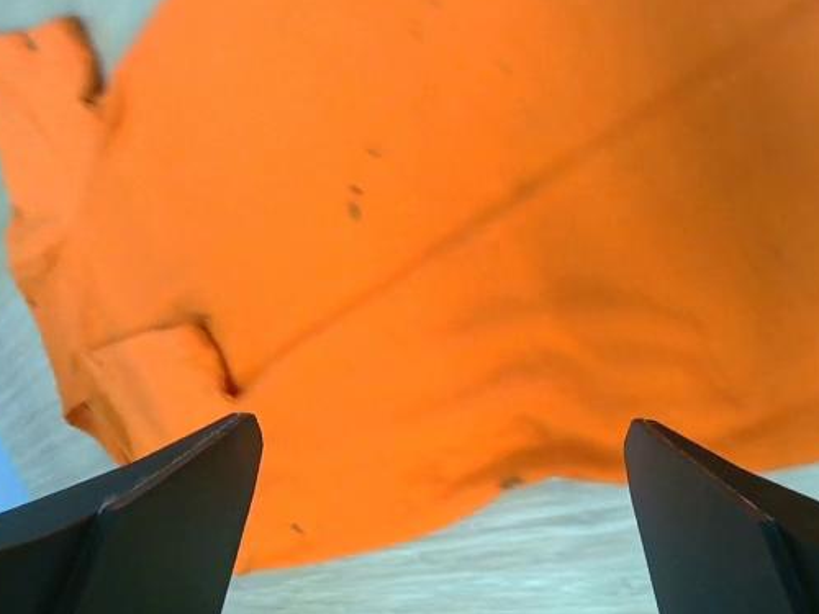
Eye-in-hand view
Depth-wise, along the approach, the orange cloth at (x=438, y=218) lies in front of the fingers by 13.6cm.
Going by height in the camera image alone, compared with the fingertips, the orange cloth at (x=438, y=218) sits higher.
